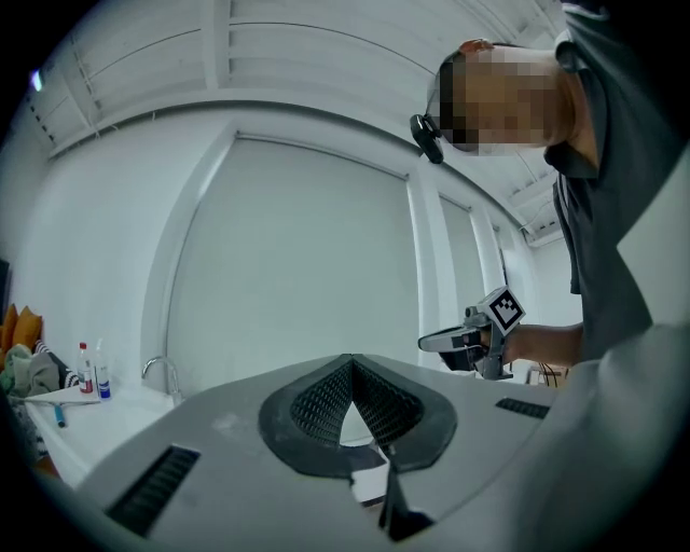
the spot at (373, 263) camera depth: 103.9 centimetres
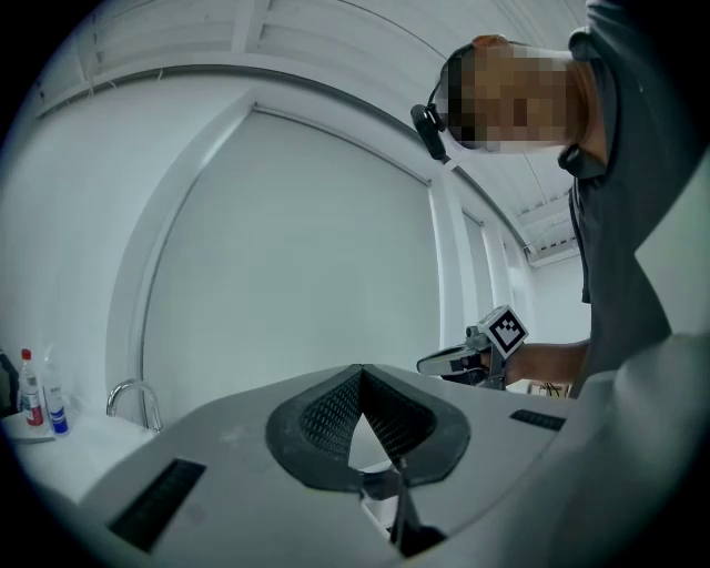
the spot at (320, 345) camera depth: 66.6 centimetres
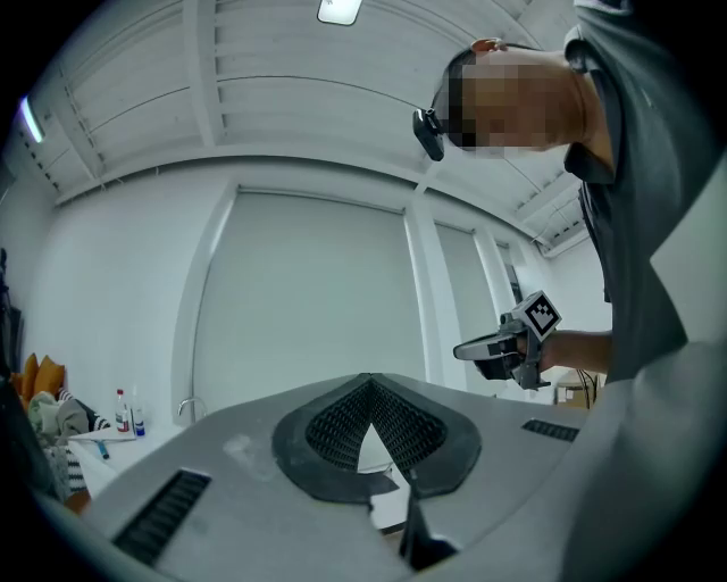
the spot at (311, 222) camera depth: 125.5 centimetres
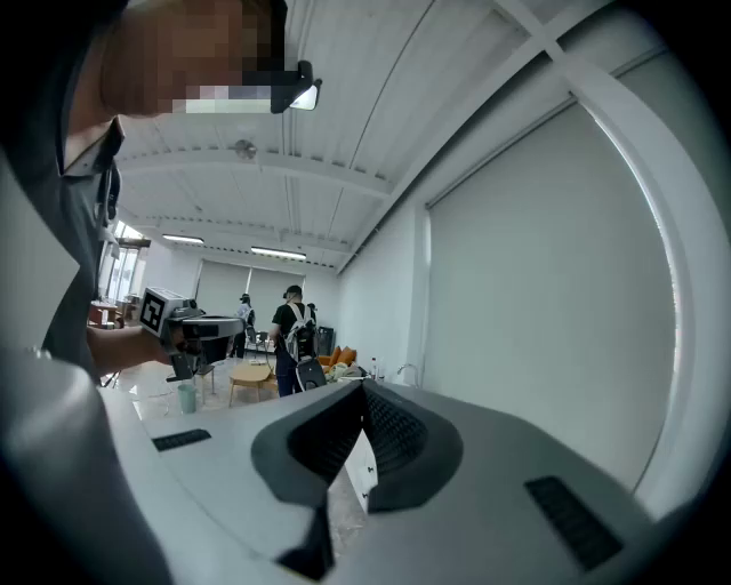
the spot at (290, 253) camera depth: 320.0 centimetres
